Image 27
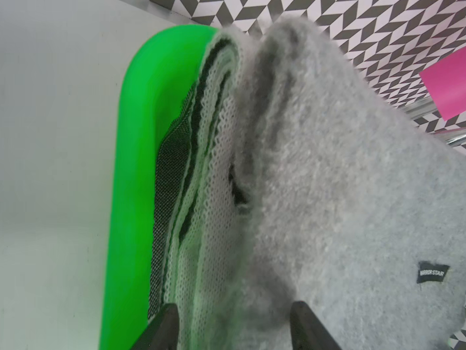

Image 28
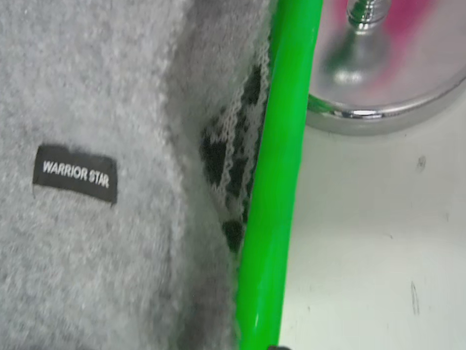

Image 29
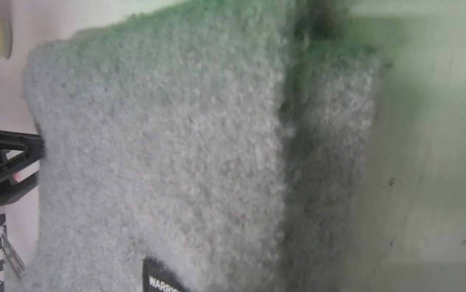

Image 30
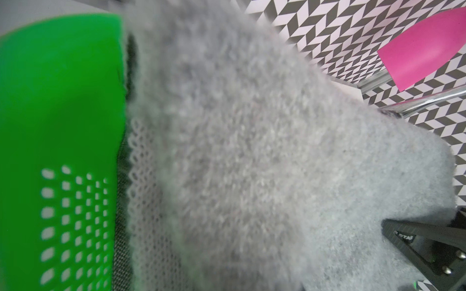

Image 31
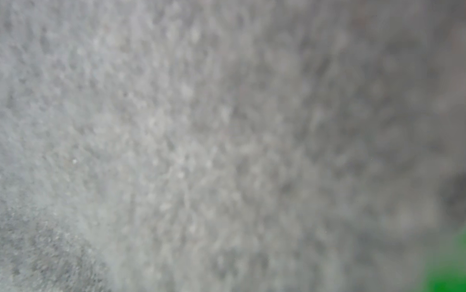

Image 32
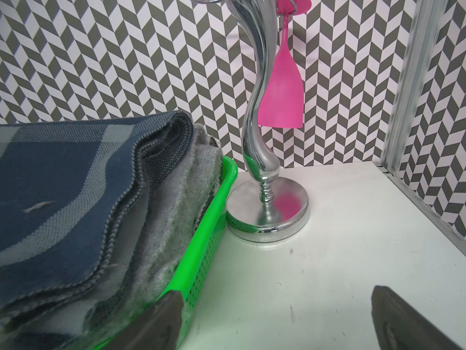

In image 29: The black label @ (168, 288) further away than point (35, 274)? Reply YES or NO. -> NO
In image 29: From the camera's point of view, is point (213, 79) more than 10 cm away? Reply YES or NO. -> NO
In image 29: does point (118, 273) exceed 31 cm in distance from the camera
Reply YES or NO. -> NO
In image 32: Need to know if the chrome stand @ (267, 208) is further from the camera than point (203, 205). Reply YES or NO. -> YES
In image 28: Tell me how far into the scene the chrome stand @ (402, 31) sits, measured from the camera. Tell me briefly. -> I'd estimate 25.2 cm.
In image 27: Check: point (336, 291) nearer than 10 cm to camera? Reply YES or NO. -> NO
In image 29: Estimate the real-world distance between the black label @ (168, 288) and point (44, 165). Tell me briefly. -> 18.6 cm or so.
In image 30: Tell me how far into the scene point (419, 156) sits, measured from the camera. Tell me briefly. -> 13.1 cm or so.
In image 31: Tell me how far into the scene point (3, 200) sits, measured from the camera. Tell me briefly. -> I'd estimate 13.7 cm.
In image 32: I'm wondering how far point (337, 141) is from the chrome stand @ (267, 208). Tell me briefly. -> Straight line: 25.3 cm.
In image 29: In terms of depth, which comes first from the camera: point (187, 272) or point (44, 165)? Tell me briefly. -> It's point (187, 272).
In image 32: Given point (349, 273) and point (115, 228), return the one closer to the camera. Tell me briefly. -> It looks like point (115, 228) is nearer.
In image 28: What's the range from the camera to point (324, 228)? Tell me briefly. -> Maybe 24.3 cm.
